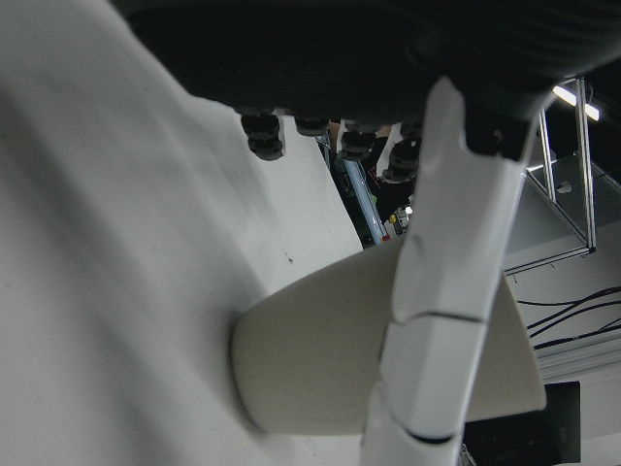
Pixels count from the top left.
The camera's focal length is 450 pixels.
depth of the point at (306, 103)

I'd estimate 8.9 cm.

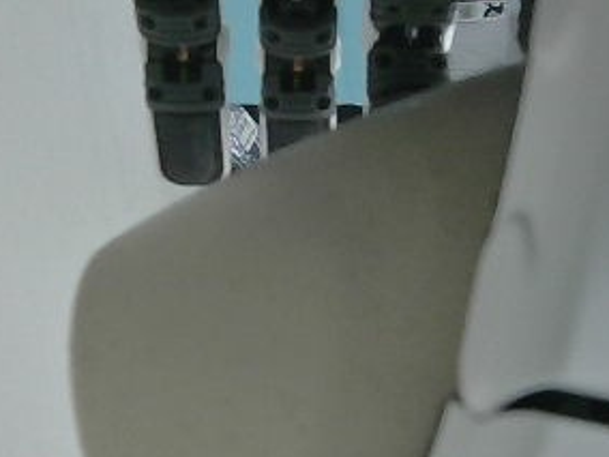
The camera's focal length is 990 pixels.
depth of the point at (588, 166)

I'd estimate 7.8 cm.

